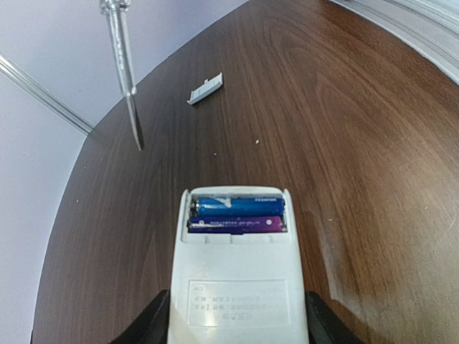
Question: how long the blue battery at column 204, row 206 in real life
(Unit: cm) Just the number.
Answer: 4.4

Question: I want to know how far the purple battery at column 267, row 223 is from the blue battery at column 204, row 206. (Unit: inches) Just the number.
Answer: 1.2

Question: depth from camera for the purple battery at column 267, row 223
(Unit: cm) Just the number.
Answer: 10.7

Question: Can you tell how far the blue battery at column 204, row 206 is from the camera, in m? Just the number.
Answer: 0.114

